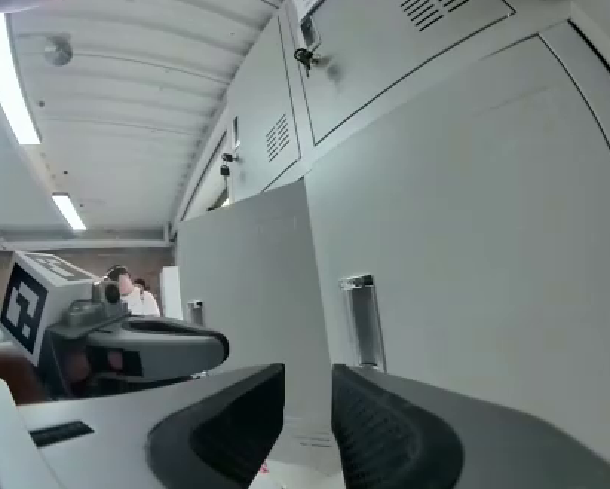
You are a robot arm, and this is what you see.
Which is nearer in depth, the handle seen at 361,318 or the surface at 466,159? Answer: The surface at 466,159.
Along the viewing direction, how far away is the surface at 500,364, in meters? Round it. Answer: 0.12 meters.
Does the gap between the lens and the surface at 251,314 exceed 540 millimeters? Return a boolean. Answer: False
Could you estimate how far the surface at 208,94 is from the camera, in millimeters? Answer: 1690 millimeters.
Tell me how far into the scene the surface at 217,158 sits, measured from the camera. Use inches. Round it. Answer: 84 inches.
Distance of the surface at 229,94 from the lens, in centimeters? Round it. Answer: 60 centimeters.
